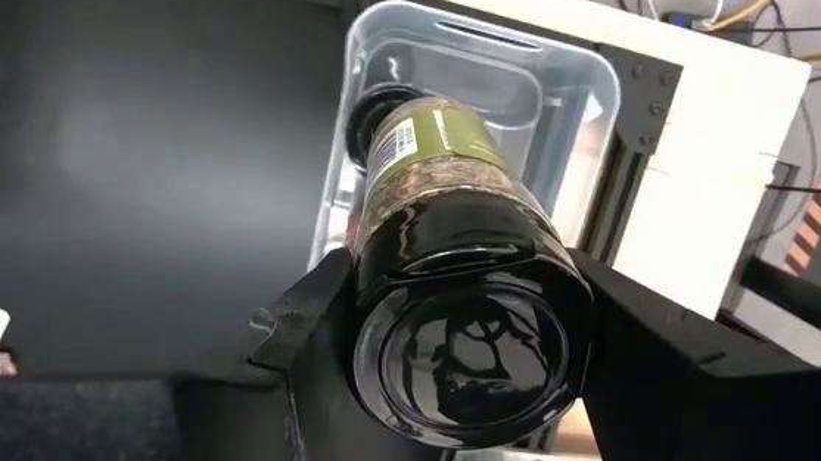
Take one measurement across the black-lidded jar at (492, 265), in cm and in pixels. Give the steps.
True size: about 3.7 cm
Edge pixels: (357, 267), (572, 264)
Size in the image = sqrt((572 - 357)^2 + (267 - 264)^2) = 215 px
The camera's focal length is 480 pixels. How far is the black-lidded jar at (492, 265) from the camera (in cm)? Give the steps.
Depth = focal length * true size / size in the image = 480 * 3.7 / 215 = 8.3 cm
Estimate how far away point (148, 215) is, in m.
0.31
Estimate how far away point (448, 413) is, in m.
0.08
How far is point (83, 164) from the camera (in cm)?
29.8
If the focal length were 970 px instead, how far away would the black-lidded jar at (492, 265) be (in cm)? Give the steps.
Depth = focal length * true size / size in the image = 970 * 3.7 / 215 = 16.7 cm
